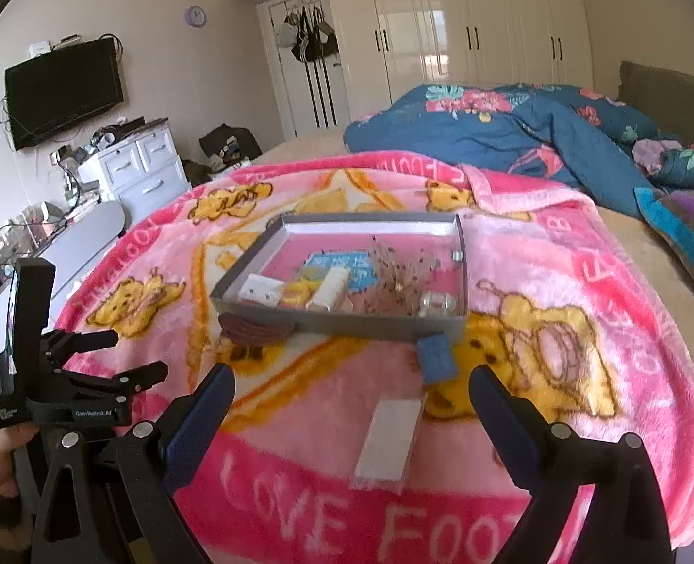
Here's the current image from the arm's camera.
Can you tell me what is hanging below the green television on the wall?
The television on the wall is black, not green.

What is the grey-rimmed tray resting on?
The pink blanket with cartoon animals.

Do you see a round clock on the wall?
Yes, there is one.

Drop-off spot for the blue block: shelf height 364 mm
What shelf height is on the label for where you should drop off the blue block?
364 mm

depth of the blue floral quilt at 524,122
Give it in mm.
509 millimetres

Based on this photo, what's the distance between the spot at 436,357 and the point at 191,210 in mm?
690 millimetres

The spot at 436,357 is further than the white packet at 388,440 by how much in mm?
48 millimetres

